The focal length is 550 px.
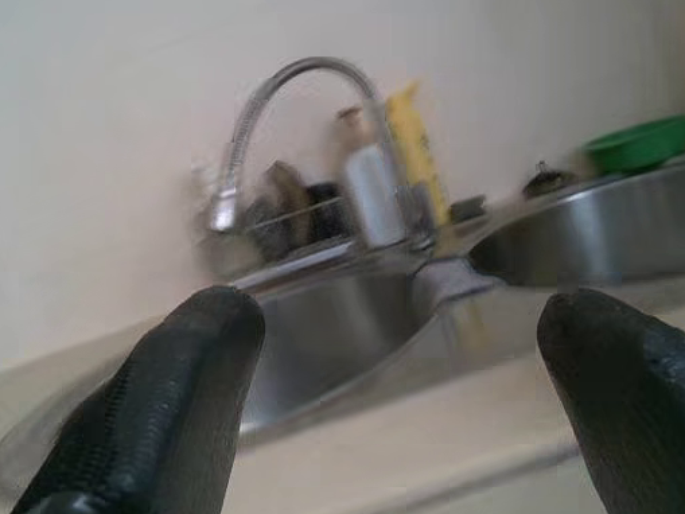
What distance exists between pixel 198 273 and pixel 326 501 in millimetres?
598

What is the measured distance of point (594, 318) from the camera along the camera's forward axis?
0.280 ft

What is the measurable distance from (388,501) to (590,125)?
713 mm

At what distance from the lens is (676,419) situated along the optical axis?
0.06 meters

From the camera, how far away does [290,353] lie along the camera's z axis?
69.8cm

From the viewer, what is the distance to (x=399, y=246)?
2.319 feet

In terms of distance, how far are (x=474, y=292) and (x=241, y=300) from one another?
38.2 centimetres

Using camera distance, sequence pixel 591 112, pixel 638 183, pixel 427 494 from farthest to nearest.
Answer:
1. pixel 591 112
2. pixel 638 183
3. pixel 427 494

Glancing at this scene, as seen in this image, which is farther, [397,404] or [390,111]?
[390,111]

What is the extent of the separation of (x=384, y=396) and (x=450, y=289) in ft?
0.60

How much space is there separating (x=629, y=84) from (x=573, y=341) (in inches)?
32.59

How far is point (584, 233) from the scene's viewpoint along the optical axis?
0.68 metres

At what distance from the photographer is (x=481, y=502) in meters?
0.22

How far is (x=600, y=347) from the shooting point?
0.263 feet

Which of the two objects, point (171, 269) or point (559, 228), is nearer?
point (559, 228)

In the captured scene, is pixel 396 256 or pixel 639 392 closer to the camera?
pixel 639 392

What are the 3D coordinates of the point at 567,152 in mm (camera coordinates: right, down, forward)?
(327, -152, 779)

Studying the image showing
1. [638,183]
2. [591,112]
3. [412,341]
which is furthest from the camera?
[591,112]

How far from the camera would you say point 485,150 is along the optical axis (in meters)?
0.77

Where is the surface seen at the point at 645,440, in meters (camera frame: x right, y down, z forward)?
(0.039, 0.024, 0.068)

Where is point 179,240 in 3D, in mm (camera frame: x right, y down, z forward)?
(-231, -24, 785)

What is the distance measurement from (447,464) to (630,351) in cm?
17.4

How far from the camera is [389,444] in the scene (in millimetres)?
261
